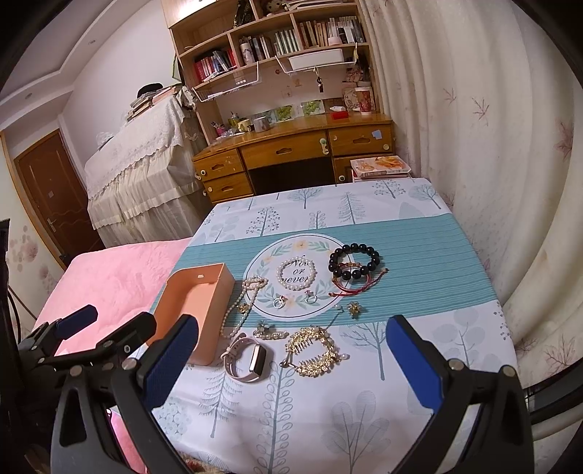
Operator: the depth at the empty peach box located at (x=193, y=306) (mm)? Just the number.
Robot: 378
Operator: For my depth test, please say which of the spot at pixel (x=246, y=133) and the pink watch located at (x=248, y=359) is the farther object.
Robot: spot at pixel (x=246, y=133)
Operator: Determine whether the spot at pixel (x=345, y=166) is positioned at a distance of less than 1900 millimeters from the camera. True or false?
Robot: True
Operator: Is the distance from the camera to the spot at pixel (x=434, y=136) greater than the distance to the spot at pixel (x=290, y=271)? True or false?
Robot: True
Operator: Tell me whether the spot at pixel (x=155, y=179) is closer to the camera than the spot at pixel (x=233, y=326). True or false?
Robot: False
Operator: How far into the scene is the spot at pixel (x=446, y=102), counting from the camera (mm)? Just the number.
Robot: 380
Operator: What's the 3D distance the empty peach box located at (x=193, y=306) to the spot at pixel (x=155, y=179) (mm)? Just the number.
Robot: 1282
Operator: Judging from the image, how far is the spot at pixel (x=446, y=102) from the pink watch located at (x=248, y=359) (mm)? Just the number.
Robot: 722
